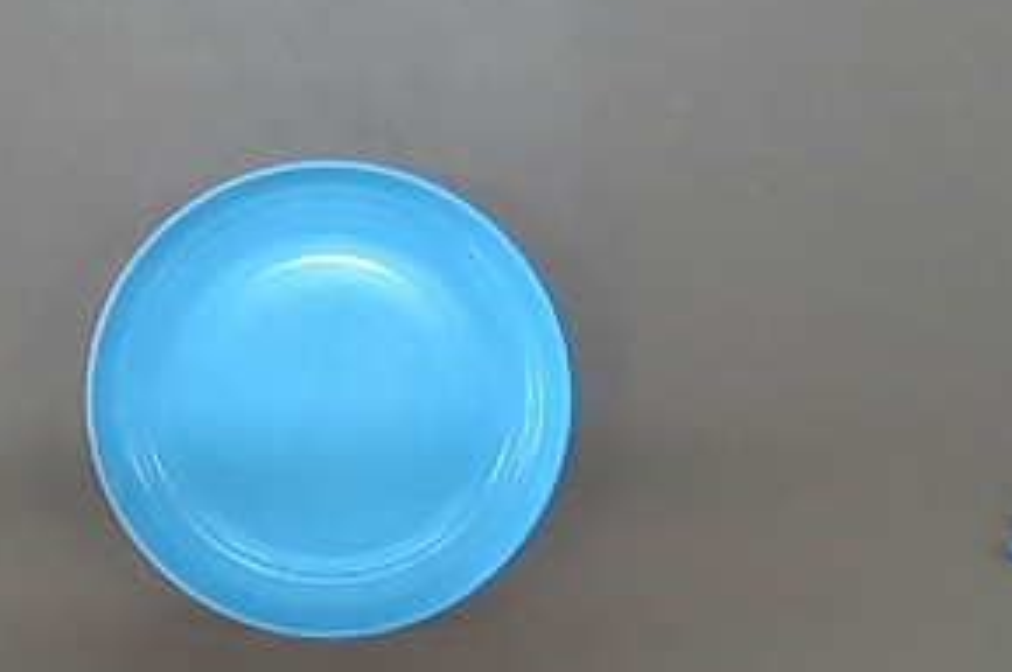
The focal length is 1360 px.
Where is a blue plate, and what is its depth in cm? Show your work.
Location: (327, 386)
Edges: (89, 399), (569, 399)
Size in the image = 569 - 89 = 480 px
Physical size ≈ 19.6 cm
Depth = focal length · physical size / size in the image = 1360 · 19.6 / 480 = 55.5 cm
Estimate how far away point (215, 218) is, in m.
0.551
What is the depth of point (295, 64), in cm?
55.7
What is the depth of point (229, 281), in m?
0.565
